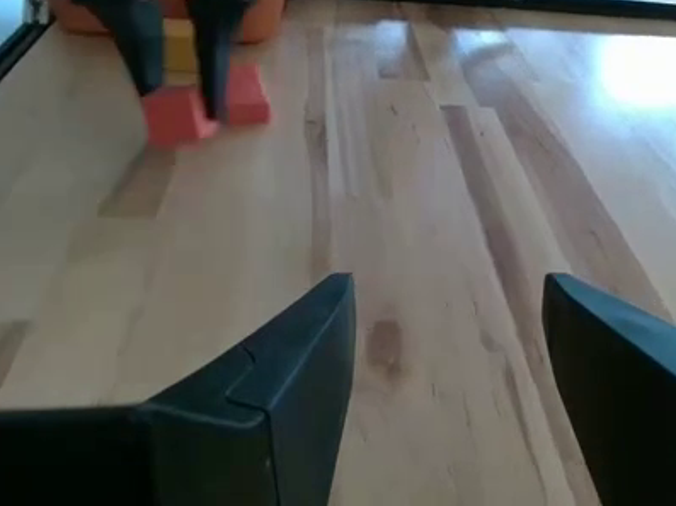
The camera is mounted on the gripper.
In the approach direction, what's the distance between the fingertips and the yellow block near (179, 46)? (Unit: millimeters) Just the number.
330

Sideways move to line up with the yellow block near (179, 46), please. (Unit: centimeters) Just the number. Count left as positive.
17.9

